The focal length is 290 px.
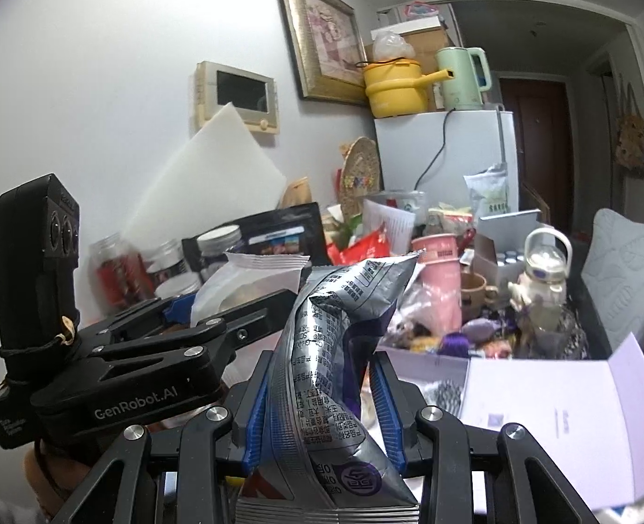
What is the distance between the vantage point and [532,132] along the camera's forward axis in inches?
101.24

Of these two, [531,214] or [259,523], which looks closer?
[259,523]

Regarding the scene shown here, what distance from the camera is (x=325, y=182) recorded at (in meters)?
0.875

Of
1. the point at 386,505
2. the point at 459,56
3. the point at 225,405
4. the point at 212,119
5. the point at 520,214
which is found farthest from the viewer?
the point at 459,56

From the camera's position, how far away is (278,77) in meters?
0.661

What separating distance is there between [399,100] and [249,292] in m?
0.961

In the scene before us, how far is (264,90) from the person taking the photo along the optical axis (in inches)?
23.31

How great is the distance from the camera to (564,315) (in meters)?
0.319

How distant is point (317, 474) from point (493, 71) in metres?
4.070

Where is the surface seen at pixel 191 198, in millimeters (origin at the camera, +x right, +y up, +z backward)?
(-235, 117, -474)

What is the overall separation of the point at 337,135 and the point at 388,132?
0.660 ft

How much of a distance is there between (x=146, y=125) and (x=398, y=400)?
0.544m

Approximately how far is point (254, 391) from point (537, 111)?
4.005 m

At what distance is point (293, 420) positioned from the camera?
73mm

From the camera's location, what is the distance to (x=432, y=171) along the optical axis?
92.8 centimetres

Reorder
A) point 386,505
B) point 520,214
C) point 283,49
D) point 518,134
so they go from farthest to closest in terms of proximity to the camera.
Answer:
point 518,134 > point 283,49 > point 520,214 > point 386,505

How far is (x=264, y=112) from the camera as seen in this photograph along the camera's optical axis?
60.4 cm

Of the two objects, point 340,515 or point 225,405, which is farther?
point 225,405

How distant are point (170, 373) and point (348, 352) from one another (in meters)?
0.063

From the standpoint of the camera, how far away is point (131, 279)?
1.196 feet

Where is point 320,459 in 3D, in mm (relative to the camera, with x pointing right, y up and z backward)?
(-1, -54, -66)

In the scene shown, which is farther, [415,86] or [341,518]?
[415,86]

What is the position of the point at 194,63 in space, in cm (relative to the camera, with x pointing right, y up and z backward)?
(-26.2, 41.7, -45.0)
